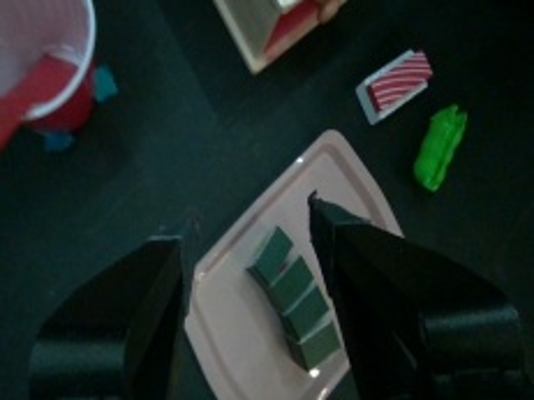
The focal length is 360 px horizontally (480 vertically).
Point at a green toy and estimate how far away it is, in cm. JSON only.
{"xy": [440, 149], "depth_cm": 40.4}
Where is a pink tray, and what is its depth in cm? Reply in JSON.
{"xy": [232, 341], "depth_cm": 34.3}
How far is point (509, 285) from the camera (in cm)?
42.1
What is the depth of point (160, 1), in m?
0.39
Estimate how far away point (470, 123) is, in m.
0.45
